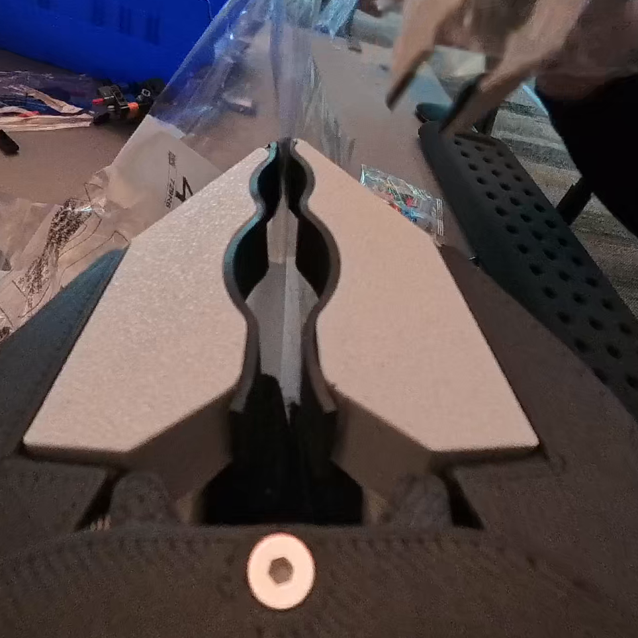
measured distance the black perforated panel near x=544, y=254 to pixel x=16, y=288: 35.0 cm
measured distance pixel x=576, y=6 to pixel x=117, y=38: 36.3 cm
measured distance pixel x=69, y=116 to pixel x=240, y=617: 41.5 cm
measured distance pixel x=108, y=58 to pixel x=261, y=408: 33.0 cm
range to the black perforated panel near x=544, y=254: 40.5 cm
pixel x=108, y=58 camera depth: 40.2 cm
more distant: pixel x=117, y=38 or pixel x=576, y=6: Pixel x=117, y=38
